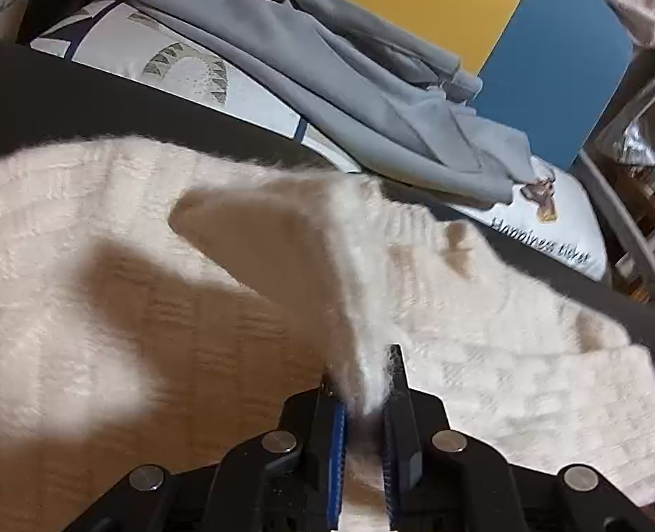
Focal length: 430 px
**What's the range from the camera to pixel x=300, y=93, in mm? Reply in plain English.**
Pixel x=300, y=93 sits 541 mm from the camera.

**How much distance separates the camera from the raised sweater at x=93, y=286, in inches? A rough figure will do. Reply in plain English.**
The raised sweater at x=93, y=286 sits 6 in from the camera.

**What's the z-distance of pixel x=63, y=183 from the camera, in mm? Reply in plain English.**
The z-distance from the camera to pixel x=63, y=183 is 170 mm.

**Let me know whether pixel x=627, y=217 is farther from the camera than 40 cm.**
Yes

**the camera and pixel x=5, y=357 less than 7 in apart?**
Yes

